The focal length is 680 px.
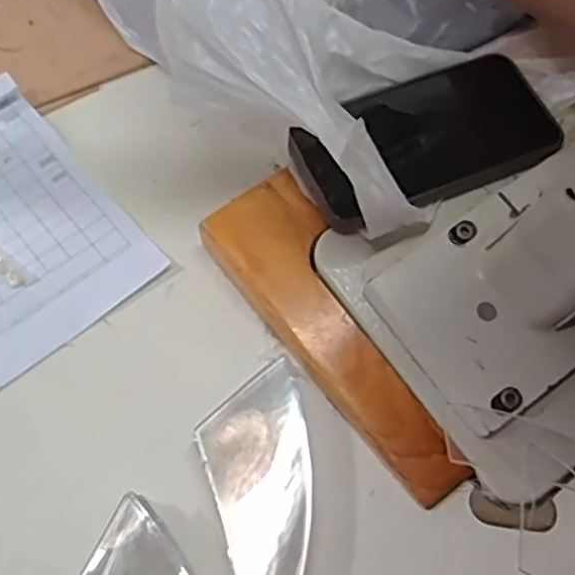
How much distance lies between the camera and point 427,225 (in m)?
0.381

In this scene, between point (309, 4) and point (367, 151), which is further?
point (309, 4)

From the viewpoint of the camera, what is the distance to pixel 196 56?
327mm

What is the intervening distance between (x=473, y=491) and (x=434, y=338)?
7.9 centimetres

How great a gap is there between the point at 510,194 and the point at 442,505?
0.180 metres

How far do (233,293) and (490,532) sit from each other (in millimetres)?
184

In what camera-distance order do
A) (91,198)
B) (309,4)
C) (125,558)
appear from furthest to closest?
(91,198) > (309,4) > (125,558)

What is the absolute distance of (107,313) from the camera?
38.8cm

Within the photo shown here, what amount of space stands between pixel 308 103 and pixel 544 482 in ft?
0.728

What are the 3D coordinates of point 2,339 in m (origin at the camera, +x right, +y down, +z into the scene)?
(-0.158, 0.029, 0.376)

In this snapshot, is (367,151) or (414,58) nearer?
(367,151)

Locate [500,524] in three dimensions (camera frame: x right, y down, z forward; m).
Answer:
(0.104, 0.116, 0.338)

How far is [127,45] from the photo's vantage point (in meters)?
0.474

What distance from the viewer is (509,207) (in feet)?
1.290

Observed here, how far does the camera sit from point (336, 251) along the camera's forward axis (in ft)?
1.248

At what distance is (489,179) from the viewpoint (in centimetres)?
40.9

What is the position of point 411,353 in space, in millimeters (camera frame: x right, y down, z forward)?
(65, 35, 363)

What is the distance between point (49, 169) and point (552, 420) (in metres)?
0.331

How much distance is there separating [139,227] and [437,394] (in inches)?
7.86

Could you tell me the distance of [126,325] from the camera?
1.265ft

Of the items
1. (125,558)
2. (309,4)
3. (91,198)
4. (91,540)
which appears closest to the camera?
(125,558)

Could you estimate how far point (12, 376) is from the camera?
1.197 feet
